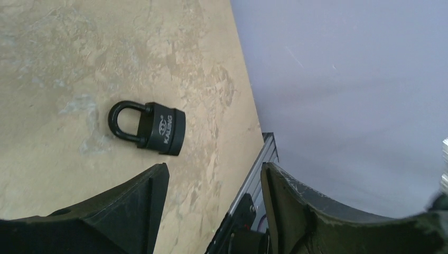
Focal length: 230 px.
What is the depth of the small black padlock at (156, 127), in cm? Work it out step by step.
True size ~ 8.6 cm
Edges: (108, 115), (184, 135)
Size in pixels = sqrt((184 - 108)**2 + (135 - 115)**2) = 79 px
Depth = focal length * true size / size in pixels = 230 * 8.6 / 79 = 25.0 cm
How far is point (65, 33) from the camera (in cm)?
19.0
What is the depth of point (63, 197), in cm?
18.9
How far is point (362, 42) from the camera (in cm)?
40.9
